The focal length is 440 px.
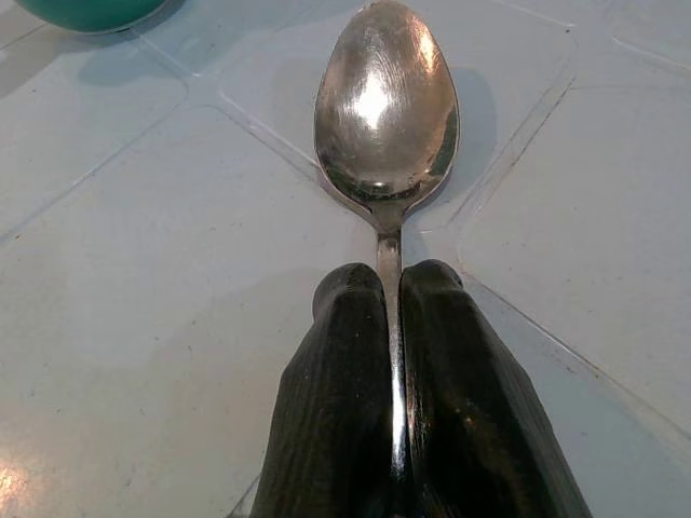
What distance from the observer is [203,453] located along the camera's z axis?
9.5cm

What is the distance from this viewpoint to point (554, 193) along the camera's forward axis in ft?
0.383

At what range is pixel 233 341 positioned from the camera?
0.107 meters

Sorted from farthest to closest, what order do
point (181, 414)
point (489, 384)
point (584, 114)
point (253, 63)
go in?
point (253, 63)
point (584, 114)
point (181, 414)
point (489, 384)

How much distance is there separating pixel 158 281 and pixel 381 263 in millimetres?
61

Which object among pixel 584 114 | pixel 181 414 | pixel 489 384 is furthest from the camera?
pixel 584 114

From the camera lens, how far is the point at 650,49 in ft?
0.456

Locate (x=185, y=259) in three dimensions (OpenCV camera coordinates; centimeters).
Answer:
(-4.4, 0.2, 12.1)

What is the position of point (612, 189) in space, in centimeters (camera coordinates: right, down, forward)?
(7.2, -1.7, 11.6)

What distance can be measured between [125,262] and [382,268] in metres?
0.072

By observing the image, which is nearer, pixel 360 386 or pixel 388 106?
pixel 360 386

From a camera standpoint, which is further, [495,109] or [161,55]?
[161,55]

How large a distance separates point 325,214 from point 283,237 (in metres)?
0.013

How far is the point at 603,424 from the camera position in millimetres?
90

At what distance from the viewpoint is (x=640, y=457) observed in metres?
0.086

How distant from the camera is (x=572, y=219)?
11.3 centimetres

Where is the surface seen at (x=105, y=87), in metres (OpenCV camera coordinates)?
(-0.092, -0.063, 0.167)

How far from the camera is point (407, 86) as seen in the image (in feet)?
0.383

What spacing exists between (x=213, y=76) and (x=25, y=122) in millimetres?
71

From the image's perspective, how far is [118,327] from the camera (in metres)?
0.113

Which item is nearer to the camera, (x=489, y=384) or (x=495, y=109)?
(x=489, y=384)

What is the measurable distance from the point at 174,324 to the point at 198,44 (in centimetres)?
11.8
